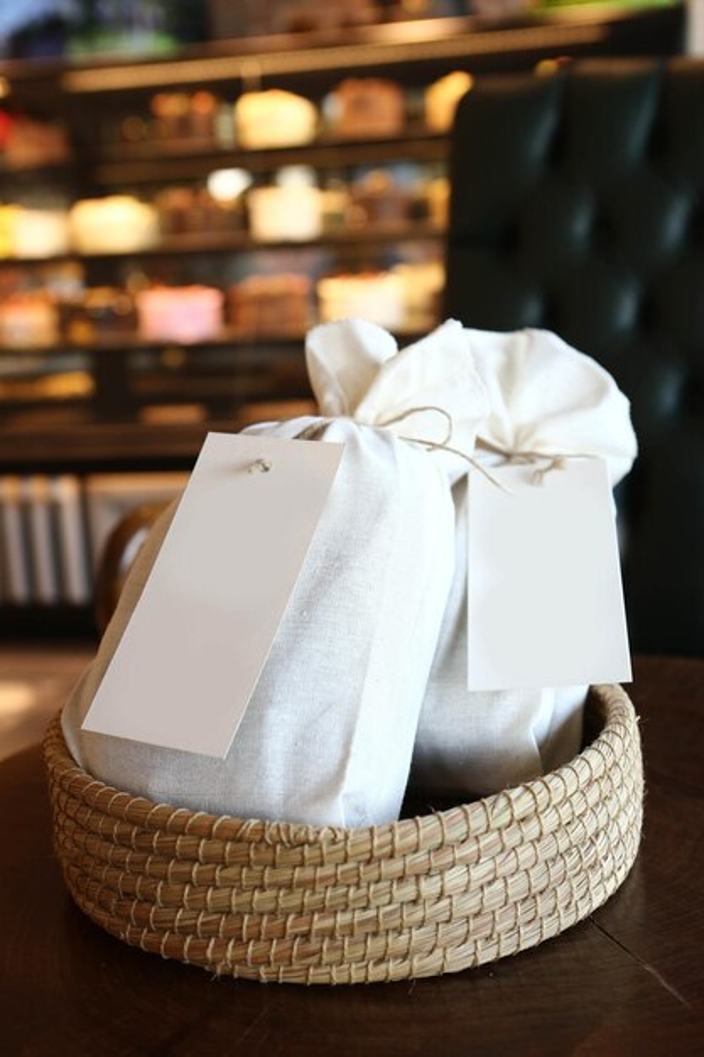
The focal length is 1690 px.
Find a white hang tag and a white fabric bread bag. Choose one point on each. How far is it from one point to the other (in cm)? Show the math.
White hang tag: pixel (215, 593), depth ≈ 70.5 cm
White fabric bread bag: pixel (336, 605), depth ≈ 69.0 cm
Gap across the image ≈ 5.1 cm
Depth gap = 70.5 − 69.0 = 1.5 cm
Straight-line distance = √(gap across the image² + depth gap²) = √(5.1² + 1.5²) = 5.3 cm
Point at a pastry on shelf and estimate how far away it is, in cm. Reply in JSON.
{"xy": [113, 225], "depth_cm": 328.4}
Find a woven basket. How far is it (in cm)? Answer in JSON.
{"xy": [355, 873], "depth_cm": 64.2}
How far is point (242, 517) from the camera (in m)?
0.725
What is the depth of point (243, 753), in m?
0.670
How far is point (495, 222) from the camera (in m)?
1.619
